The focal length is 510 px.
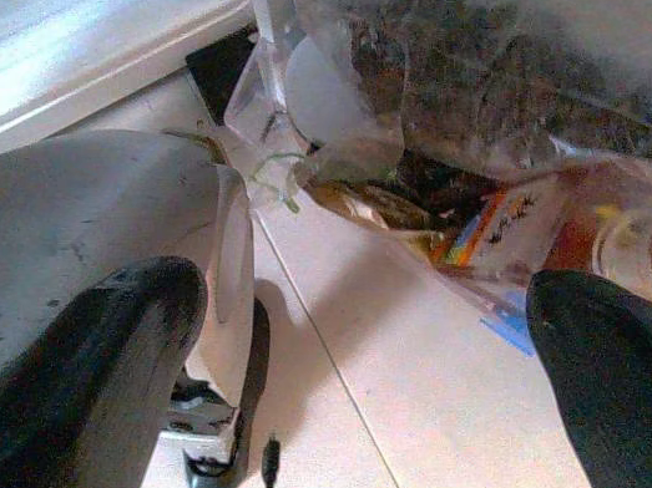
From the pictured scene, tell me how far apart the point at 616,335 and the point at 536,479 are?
1.819 ft

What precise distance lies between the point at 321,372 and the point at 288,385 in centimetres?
3.9

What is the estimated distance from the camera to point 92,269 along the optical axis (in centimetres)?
11.6

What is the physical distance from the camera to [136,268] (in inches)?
3.60

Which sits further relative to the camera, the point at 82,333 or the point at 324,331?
the point at 324,331

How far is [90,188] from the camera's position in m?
0.150

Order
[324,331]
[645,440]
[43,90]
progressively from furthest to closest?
[324,331], [43,90], [645,440]

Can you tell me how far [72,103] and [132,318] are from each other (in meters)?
0.491

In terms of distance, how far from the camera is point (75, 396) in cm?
6.3

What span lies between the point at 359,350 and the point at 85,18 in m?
0.429

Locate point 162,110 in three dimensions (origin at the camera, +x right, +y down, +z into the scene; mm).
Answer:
(-175, -143, 543)

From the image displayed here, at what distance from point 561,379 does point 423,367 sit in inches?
19.20

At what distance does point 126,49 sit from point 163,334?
0.455 meters

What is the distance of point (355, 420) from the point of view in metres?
0.561

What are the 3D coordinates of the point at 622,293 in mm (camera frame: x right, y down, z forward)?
(48, 8, 81)

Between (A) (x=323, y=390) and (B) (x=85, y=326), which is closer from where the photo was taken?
(B) (x=85, y=326)

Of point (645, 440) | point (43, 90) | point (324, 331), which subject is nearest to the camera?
point (645, 440)

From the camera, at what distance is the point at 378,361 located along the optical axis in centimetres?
56.5

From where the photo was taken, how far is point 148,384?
8.1 cm

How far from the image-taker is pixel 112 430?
0.226ft

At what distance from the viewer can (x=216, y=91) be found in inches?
20.27

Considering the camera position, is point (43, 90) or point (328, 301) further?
point (328, 301)

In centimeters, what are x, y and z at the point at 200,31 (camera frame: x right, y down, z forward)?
(-12.1, -20.4, 48.6)
